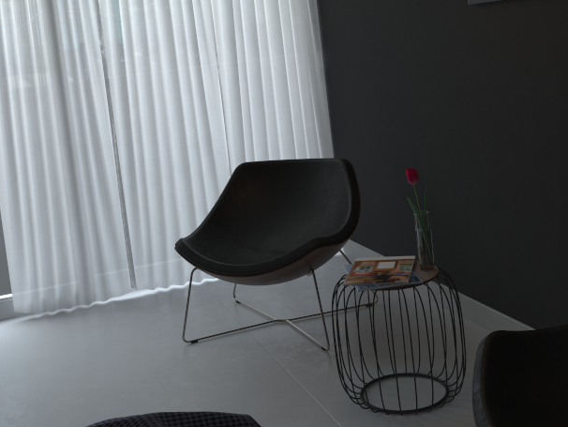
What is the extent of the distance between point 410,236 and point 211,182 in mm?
1163

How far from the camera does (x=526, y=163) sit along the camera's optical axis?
3.04 meters

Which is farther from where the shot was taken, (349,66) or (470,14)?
(349,66)

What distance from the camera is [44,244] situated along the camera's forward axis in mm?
4328

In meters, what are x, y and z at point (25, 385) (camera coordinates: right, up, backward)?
(-1.06, -0.69, -3.51)

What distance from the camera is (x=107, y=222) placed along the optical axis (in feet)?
14.4

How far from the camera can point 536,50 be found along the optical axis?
2.84m

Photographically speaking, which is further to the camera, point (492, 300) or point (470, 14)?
point (492, 300)

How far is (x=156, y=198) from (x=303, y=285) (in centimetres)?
91

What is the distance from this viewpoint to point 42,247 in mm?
4348

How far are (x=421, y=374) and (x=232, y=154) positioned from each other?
1.90 m

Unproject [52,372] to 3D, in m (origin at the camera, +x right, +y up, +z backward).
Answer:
(-0.98, -0.66, -3.62)

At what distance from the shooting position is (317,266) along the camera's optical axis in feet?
11.7

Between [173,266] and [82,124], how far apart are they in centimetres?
93

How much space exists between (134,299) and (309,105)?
56.1 inches

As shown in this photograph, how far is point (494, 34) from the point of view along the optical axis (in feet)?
10.0

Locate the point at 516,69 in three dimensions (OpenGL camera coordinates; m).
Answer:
(0.85, 0.52, -2.97)

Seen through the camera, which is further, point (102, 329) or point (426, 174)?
point (102, 329)

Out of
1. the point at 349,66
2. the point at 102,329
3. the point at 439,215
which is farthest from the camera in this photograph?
the point at 349,66

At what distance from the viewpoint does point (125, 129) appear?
14.3 feet

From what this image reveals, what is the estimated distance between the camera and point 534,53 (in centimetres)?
285

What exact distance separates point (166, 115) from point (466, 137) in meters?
1.74

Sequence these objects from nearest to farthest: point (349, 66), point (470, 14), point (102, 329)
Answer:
point (470, 14) → point (102, 329) → point (349, 66)
